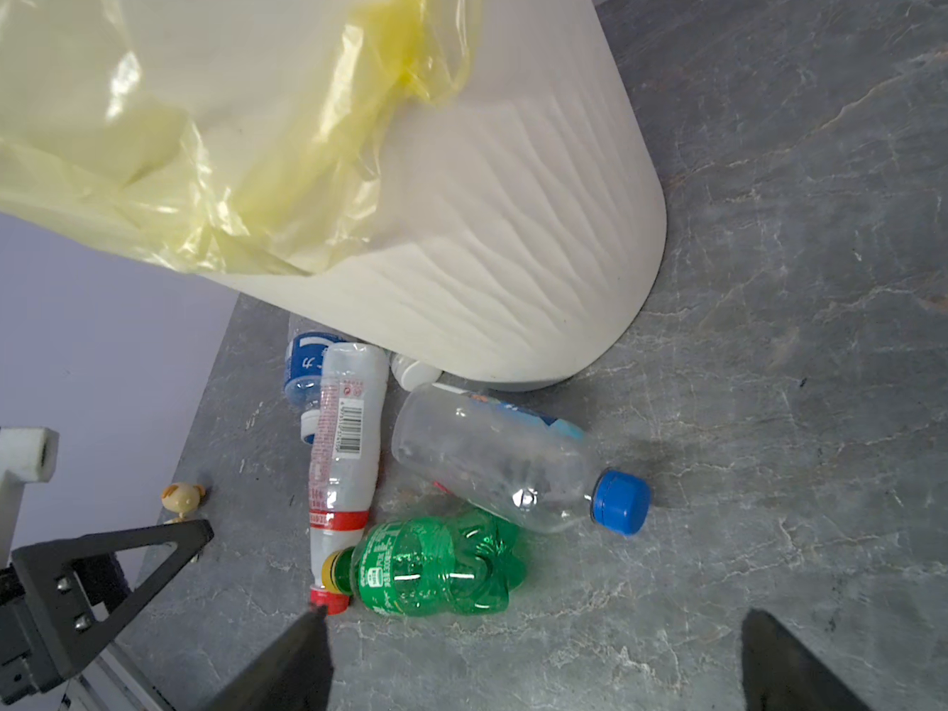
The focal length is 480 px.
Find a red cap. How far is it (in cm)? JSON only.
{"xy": [339, 604], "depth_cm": 38.4}
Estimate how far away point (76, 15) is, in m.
0.099
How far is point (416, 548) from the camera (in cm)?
30.4
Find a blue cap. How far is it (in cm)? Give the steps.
Position in the image: (623, 492)
Edge pixels: (611, 529), (631, 475)
Apparent span = sqrt((631 - 611)**2 + (529 - 475)**2) = 58 px
Real span ~ 2.9 cm
Distance from the camera = focal length * real span / apparent span = 480 * 2.9 / 58 = 24.0 cm
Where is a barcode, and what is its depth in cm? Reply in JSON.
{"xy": [349, 406], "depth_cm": 39.7}
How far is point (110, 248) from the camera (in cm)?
17.0
